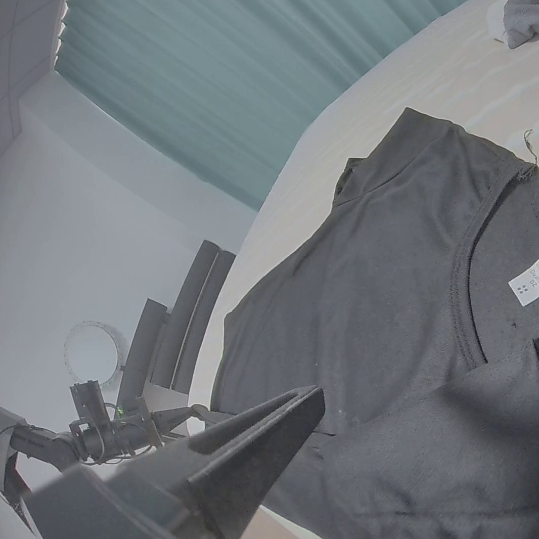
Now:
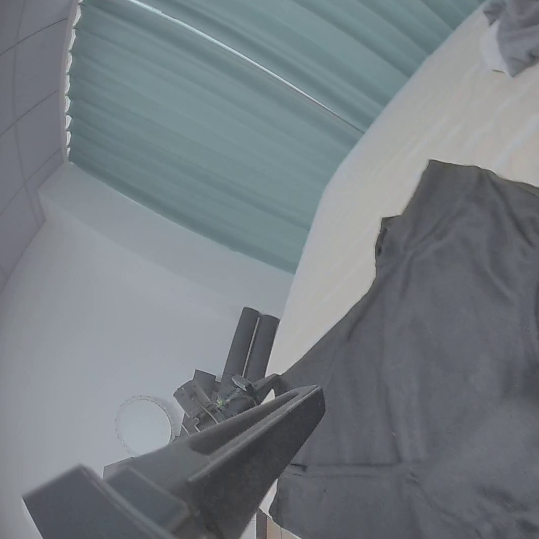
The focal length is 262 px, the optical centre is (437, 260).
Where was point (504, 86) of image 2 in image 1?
[500, 54]
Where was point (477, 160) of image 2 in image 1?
[452, 116]
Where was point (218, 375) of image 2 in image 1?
[169, 306]
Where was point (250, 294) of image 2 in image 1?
[212, 227]
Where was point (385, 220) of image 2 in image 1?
[351, 161]
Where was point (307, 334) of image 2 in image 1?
[259, 268]
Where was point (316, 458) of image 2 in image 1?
[246, 392]
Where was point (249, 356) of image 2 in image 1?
[203, 290]
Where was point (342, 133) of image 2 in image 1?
[337, 77]
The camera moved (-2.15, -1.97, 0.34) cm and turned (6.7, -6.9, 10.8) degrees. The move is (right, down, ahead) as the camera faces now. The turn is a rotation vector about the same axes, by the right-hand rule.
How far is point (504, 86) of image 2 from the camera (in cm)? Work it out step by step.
Match in image 1: (500, 54)
Lens distortion: too large to triangulate
Depth: about 32.8 cm
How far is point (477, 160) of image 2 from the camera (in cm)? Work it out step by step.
Match in image 1: (452, 116)
Lens distortion: too large to triangulate
Depth: about 30.2 cm
